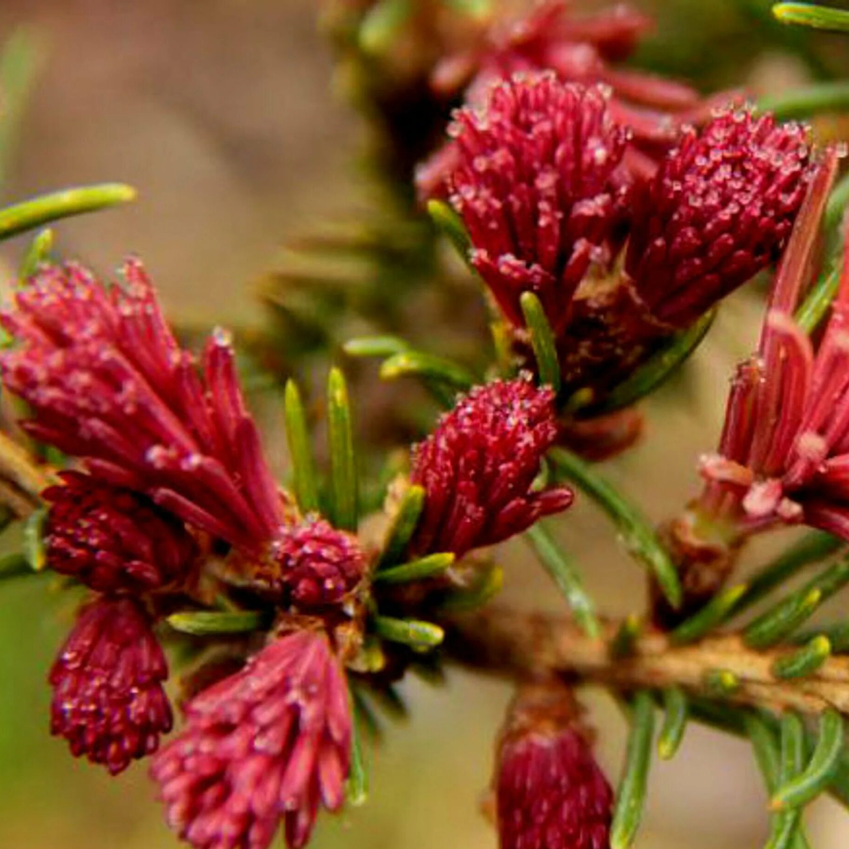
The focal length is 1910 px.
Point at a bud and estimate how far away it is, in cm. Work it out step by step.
Pixel: (138, 402)
Endpoints: (20, 289), (276, 530)
Apparent span = √((276 - 20)² + (530 - 289)²) = 352 px
True span ≈ 2.3 cm
Distance = focal length · true span / apparent span = 1910 · 2.3 / 352 = 12.5 cm
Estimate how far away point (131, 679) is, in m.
0.13
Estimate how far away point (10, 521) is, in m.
0.15
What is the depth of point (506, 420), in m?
0.13
